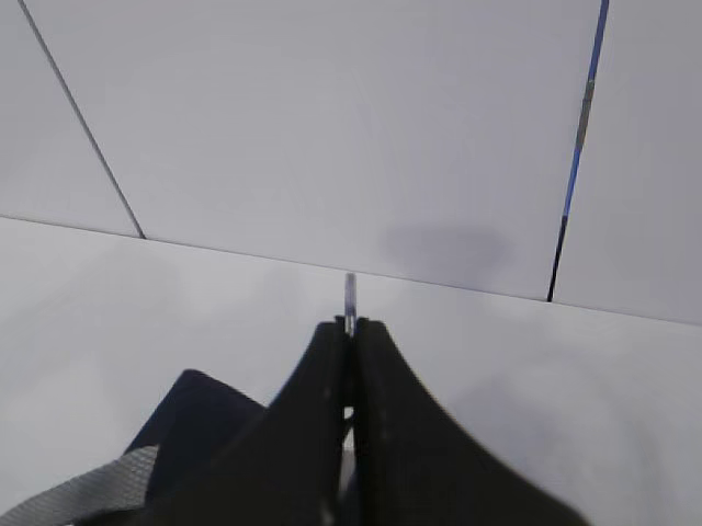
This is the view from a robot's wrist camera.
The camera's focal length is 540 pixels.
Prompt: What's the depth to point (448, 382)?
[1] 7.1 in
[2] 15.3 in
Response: 2

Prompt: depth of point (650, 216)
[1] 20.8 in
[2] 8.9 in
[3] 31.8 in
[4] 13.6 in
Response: 4

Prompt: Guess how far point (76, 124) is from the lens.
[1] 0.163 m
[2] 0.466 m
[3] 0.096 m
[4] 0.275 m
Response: 2

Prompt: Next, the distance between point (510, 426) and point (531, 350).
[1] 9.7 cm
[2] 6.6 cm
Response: 2

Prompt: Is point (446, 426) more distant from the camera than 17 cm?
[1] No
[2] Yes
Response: 1

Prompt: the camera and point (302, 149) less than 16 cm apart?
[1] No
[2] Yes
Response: 1

